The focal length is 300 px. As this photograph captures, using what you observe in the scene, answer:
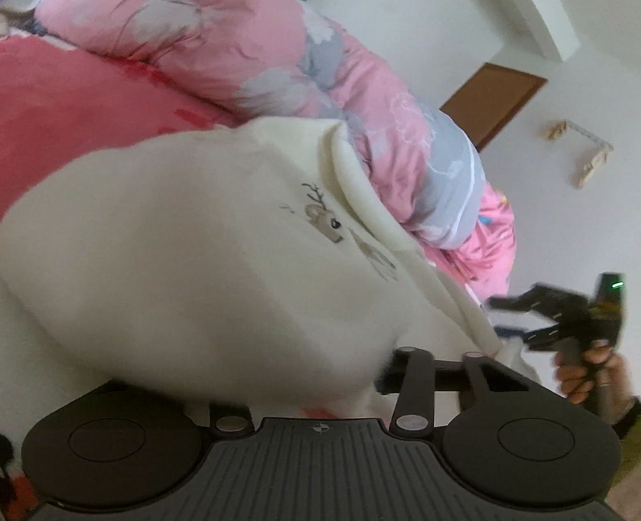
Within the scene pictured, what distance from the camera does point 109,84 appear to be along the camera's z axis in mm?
228

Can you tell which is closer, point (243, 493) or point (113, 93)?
point (243, 493)

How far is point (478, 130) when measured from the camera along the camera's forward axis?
1934 millimetres

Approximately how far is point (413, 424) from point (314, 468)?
0.085 feet

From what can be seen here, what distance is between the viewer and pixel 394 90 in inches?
19.27

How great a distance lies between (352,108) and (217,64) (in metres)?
0.265

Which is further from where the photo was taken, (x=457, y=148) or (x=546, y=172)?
(x=546, y=172)

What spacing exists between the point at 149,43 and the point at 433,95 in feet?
8.792

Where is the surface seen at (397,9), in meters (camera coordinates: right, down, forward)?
(0.609, -2.003, 1.763)

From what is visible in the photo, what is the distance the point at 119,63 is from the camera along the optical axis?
0.284 metres

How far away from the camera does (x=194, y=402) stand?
0.236 feet

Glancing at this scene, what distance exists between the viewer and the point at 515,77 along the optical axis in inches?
69.49

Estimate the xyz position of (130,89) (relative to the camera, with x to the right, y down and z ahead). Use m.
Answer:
(-0.217, -0.197, 0.259)

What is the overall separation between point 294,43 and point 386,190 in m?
0.335

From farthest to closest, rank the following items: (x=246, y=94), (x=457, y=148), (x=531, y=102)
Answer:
(x=531, y=102) → (x=457, y=148) → (x=246, y=94)

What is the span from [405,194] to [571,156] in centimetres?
153.3

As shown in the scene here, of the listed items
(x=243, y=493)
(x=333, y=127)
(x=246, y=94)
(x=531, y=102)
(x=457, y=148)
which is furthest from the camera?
(x=531, y=102)

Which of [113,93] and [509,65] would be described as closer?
[113,93]

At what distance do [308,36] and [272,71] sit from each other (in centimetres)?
13.4

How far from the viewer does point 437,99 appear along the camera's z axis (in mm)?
2356

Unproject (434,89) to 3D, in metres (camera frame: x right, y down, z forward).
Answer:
(1.016, -1.533, 2.286)

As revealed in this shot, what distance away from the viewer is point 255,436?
0.190 ft

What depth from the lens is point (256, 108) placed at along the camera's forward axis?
1.248ft
